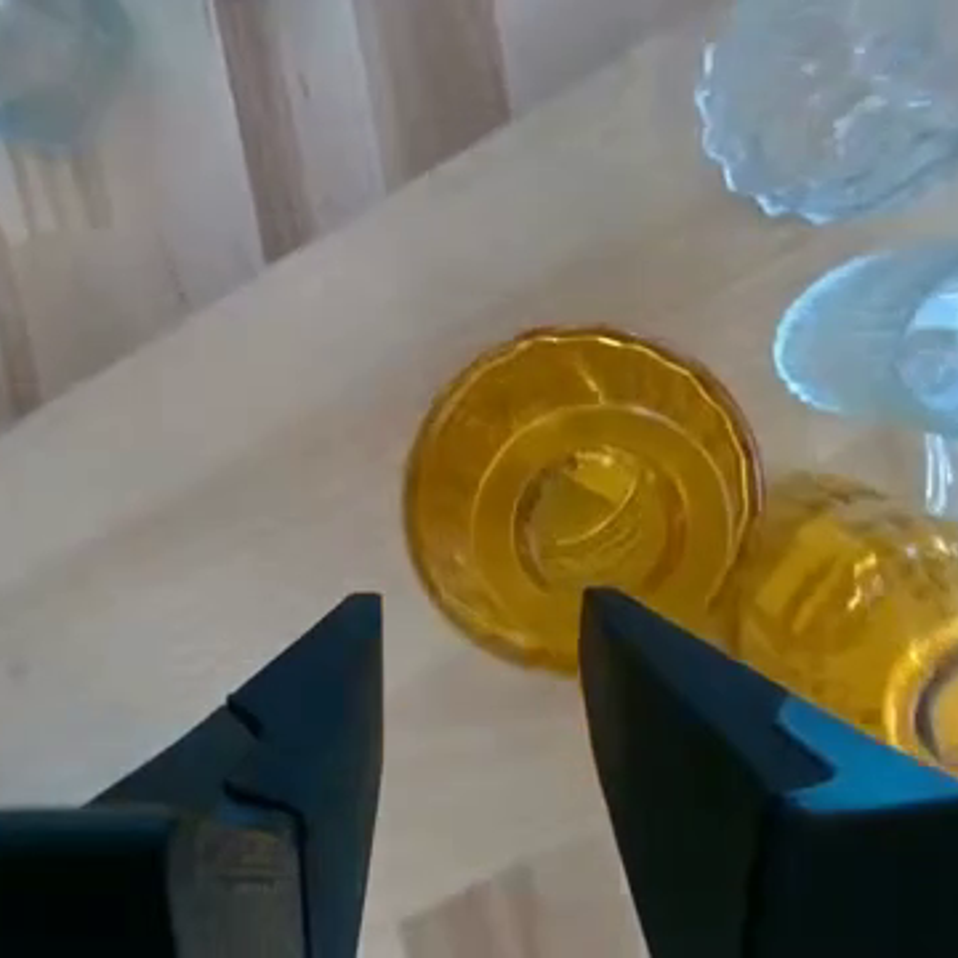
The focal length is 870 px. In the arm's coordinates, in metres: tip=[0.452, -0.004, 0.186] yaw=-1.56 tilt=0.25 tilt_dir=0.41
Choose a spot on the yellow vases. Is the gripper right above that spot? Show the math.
Yellow vases: pixel (584, 530)
Going straight down, the gripper lands at: (487, 544)
Offset right in the image ≈ 0.017 m
Offset up in the image ≈ 0.003 m
Image right, in the arm's axes = (cos(yaw), sin(yaw)) = (cos(-1.56), sin(-1.56)) = (0.011, -1.000)
Image up, in the arm's axes = (-sin(yaw), cos(yaw)) = (1.000, 0.011)
Move = offset right × image right + offset up × image up = 0.017 × (0.011, -1.000) + 0.003 × (1.000, 0.011) = (0.003, -0.017) m
Target = tip + move = (0.452, -0.004) + (0.003, -0.017) = (0.455, -0.021) m
Distance to move = √(0.003² + (-0.017)²) = 0.017 m
Lined up (within 0.02 m)? 0.017 < 0.02, so yes
